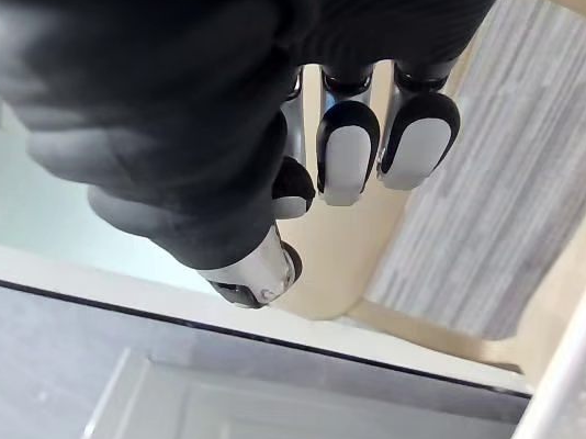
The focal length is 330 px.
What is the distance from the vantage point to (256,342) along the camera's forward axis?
0.54 meters

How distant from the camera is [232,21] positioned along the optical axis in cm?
4.7

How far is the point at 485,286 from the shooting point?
820 millimetres

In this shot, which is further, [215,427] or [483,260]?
[483,260]

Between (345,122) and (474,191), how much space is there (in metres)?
0.88

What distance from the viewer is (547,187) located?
0.74 metres

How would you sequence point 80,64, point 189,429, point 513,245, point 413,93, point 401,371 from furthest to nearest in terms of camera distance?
point 513,245, point 401,371, point 189,429, point 413,93, point 80,64

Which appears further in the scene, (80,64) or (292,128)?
(292,128)

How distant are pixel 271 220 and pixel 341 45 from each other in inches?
1.67

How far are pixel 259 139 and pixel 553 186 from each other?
887 mm

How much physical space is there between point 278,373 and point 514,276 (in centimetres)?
61.4

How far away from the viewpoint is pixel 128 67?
44 mm

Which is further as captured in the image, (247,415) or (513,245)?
(513,245)

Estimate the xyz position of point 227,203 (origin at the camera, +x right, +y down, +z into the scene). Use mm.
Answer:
(-13, -3, 67)

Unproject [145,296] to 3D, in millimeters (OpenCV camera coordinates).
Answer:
(-250, 132, 559)

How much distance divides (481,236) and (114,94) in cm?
97.1

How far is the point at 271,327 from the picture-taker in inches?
23.40

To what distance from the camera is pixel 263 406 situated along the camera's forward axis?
423 millimetres

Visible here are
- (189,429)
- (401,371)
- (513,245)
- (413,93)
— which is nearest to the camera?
(413,93)

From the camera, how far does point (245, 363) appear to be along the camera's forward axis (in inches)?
19.41

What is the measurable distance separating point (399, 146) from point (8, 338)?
1.926 feet

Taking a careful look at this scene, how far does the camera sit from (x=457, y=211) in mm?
873

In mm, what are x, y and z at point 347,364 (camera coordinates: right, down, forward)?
(95, 254, 563)
